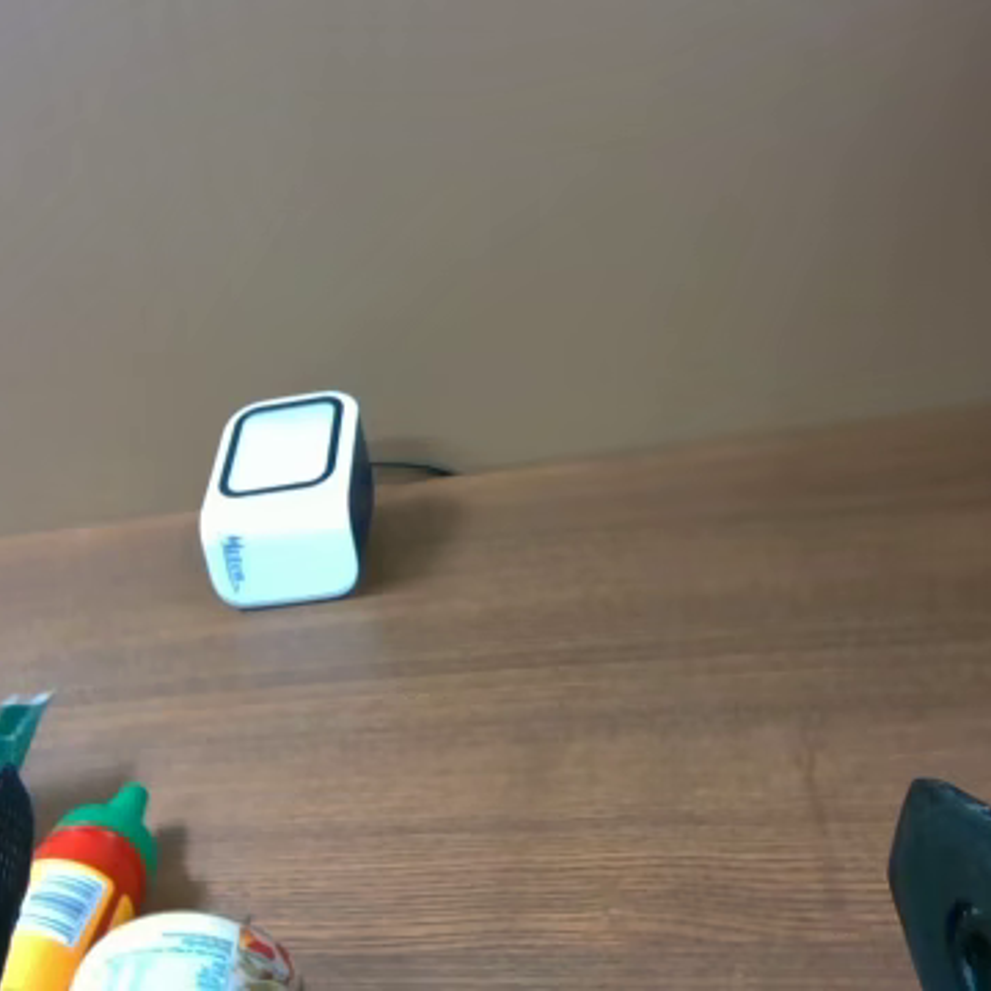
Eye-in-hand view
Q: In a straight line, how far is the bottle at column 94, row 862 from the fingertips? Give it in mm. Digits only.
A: 263
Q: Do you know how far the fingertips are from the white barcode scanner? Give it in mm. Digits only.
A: 434
